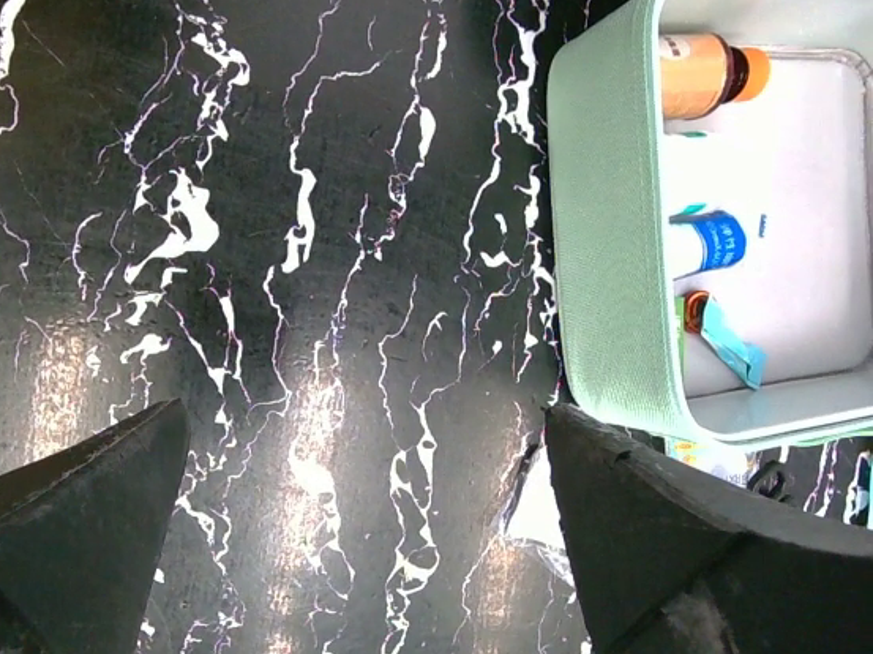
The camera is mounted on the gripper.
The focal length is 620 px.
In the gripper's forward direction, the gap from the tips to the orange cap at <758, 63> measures 24.7cm.
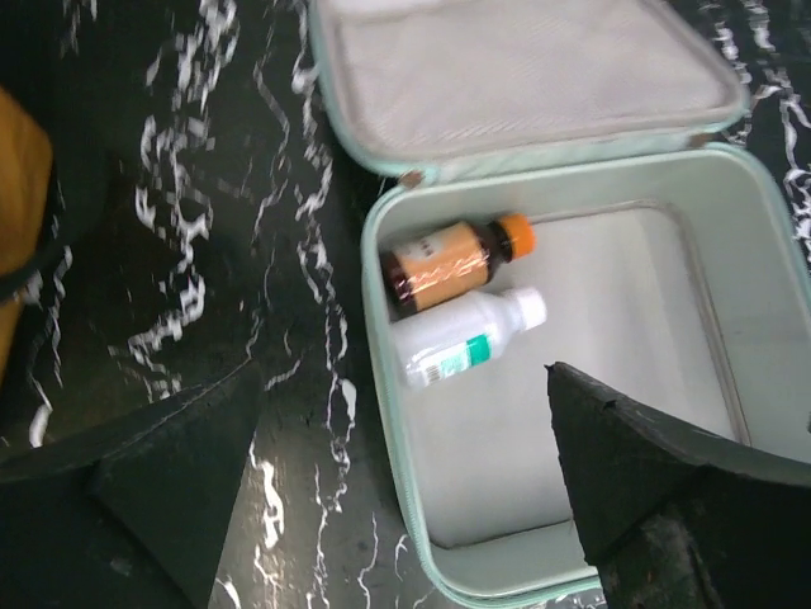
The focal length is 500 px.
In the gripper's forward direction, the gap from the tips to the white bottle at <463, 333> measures 9.9cm.
